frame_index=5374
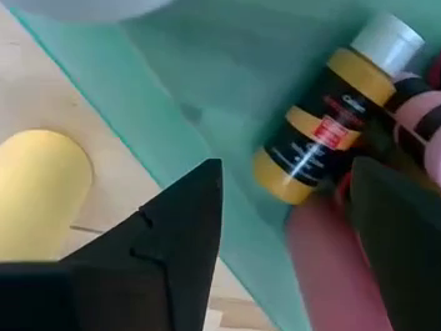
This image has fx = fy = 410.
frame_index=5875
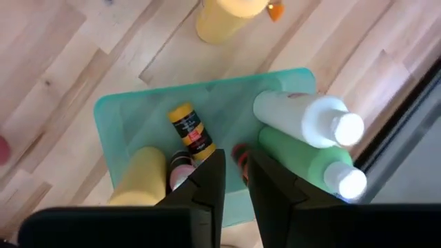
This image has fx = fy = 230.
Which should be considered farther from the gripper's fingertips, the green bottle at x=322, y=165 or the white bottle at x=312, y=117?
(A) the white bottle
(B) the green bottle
B

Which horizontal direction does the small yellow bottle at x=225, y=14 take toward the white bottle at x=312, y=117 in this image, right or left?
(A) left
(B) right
B

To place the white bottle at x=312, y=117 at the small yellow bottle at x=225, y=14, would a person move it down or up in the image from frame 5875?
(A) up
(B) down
A

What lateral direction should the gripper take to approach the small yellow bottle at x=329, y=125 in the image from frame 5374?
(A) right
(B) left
A

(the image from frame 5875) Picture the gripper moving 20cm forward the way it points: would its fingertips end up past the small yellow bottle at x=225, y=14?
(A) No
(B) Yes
B

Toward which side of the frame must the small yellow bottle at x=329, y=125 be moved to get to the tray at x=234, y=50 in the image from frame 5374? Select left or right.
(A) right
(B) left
B

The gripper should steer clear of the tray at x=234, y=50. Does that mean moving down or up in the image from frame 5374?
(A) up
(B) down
B

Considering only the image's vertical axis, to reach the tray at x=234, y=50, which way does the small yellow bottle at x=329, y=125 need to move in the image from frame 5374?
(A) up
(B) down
A

